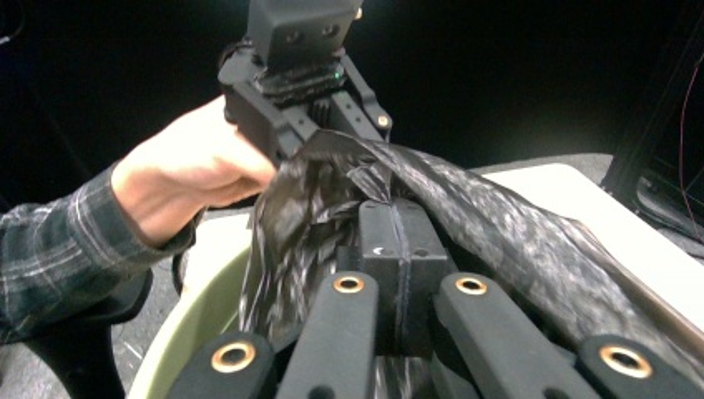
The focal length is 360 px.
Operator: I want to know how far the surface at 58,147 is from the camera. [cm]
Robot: Roughly 108.1 centimetres
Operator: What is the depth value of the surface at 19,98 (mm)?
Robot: Roughly 988 millimetres
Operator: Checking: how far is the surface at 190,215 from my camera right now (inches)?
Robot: Roughly 10.9 inches
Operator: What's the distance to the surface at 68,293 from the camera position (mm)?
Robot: Roughly 294 millimetres
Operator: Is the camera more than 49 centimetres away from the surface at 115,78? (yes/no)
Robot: Yes
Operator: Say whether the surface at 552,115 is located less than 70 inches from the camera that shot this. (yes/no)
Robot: Yes
